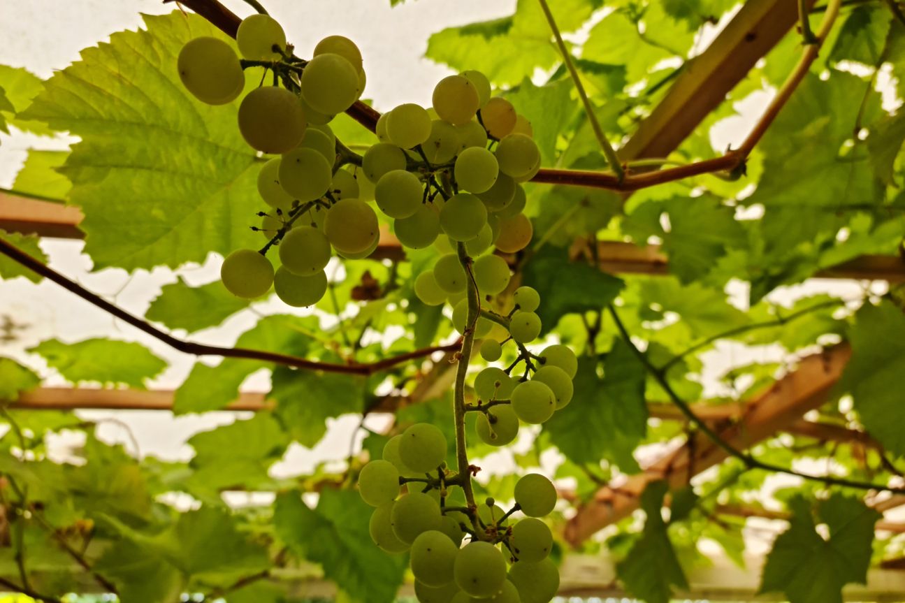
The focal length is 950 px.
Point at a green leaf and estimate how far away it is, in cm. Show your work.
Location: (150, 152)
Opposite edges: (110, 36), (193, 260)
Size in pixels = sqrt((193 - 110)**2 + (260 - 36)**2) = 239 px
True size ~ 8.9 cm
Distance from the camera = focal length * true size / size in pixels = 950 * 8.9 / 239 = 35.4 cm
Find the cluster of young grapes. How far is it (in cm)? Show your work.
Location: (395, 172)
Opposite edges: (186, 88), (528, 221)
Size in pixels = sqrt((528 - 186)**2 + (221 - 88)**2) = 367 px
True size ~ 10.1 cm
Distance from the camera = focal length * true size / size in pixels = 950 * 10.1 / 367 = 26.1 cm
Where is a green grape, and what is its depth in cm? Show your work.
Location: (272, 119)
Opposite edges: (249, 92), (294, 147)
Size in pixels = sqrt((294 - 249)**2 + (147 - 92)**2) = 71 px
True size ~ 1.7 cm
Distance from the camera = focal length * true size / size in pixels = 950 * 1.7 / 71 = 22.7 cm
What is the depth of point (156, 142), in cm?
35.1
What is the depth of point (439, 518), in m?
0.246
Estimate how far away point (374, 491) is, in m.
0.262
